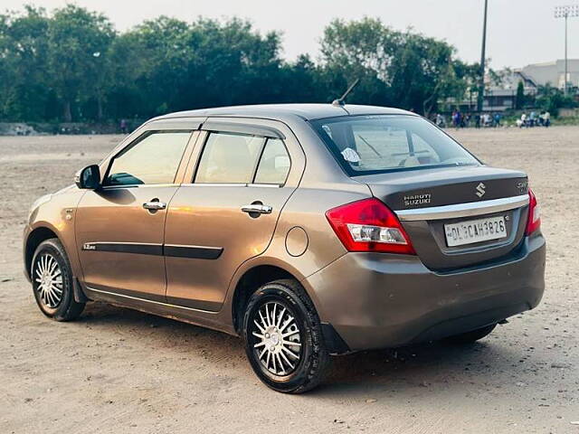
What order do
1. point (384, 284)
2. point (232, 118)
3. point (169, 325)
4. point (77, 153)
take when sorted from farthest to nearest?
point (77, 153) → point (169, 325) → point (232, 118) → point (384, 284)

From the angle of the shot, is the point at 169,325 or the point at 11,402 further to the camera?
the point at 169,325

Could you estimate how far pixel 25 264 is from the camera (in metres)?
7.52

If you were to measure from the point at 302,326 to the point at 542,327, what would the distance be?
2528 mm

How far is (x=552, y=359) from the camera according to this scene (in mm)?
5883

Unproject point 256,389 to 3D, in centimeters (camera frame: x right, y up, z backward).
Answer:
(-20, -107, -536)

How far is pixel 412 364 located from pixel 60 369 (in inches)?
93.4

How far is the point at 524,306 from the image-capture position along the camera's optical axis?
5457 mm

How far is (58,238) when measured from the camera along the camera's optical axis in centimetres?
717

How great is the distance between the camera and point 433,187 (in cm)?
497

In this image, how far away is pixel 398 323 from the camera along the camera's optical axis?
4820 millimetres

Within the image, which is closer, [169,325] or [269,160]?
[269,160]

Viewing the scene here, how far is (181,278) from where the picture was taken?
19.3 feet

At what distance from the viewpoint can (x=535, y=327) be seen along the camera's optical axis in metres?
6.73

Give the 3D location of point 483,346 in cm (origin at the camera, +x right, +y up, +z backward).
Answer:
(140, -94, -624)

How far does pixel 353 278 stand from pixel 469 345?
184cm

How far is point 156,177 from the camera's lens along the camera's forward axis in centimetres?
625

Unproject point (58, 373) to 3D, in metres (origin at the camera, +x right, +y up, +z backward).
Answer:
(-1.53, -1.04, -5.74)

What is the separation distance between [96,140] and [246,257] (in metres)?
51.1

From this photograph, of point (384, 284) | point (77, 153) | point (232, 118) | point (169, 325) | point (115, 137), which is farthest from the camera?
point (115, 137)

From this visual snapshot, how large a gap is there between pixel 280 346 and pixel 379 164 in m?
1.28

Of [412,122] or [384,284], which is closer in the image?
[384,284]

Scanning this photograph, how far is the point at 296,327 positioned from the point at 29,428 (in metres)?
1.60
